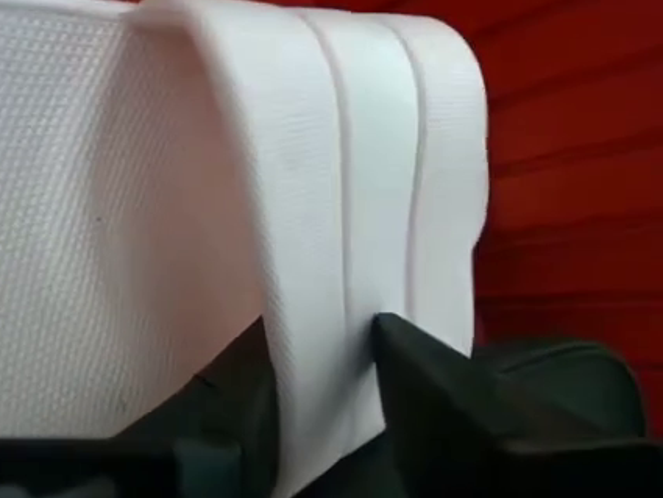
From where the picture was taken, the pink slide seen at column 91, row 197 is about 10 centimeters away.
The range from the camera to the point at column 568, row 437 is 6 centimeters.
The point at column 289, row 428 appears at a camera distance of 9 centimeters.
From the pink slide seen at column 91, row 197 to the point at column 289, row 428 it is 6 centimeters.
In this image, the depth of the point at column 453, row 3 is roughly 24 centimeters.
